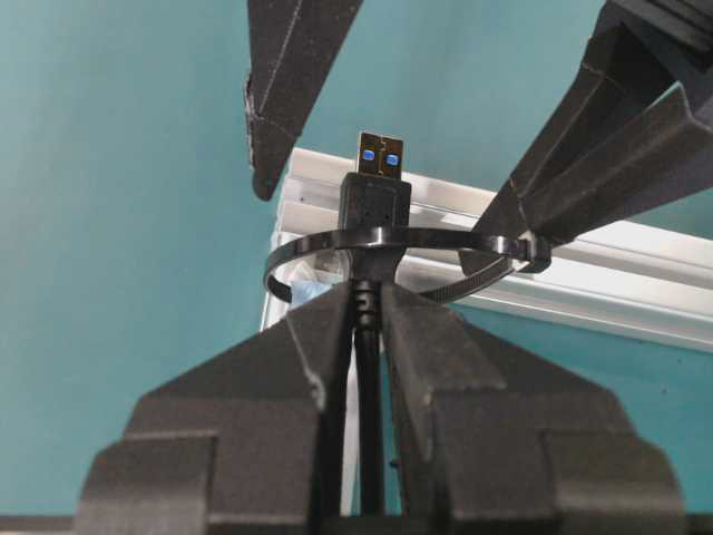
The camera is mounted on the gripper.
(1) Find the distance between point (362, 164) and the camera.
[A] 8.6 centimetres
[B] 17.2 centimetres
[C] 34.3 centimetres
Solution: B
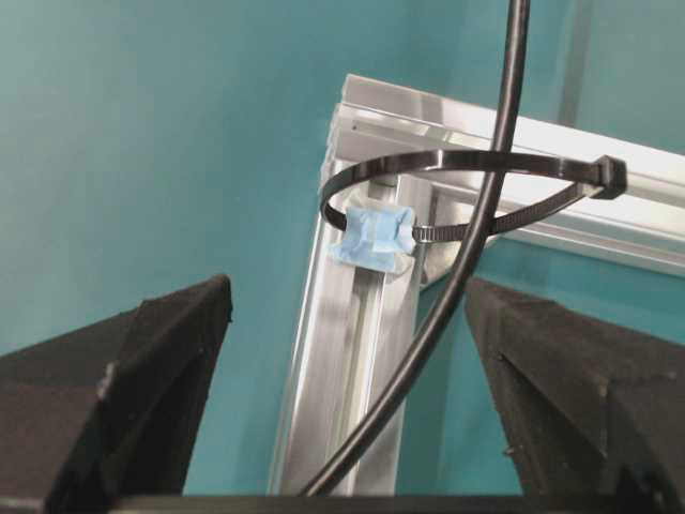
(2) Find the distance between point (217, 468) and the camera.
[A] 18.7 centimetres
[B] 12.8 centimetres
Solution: A
